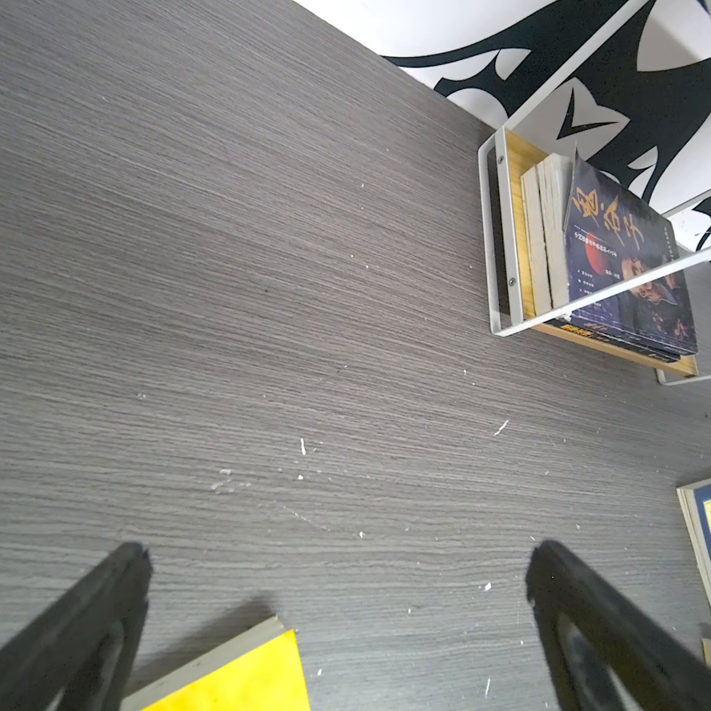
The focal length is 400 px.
The off-center distance of the yellow cover at x=260, y=682 from the gripper centerline is 0.037m to the left.
The remaining forward travel before the fingers are even with the yellow cover at x=260, y=682 is 0.045m.
To point right at the yellow cover at x=260, y=682, the image-frame shift for the gripper is down.
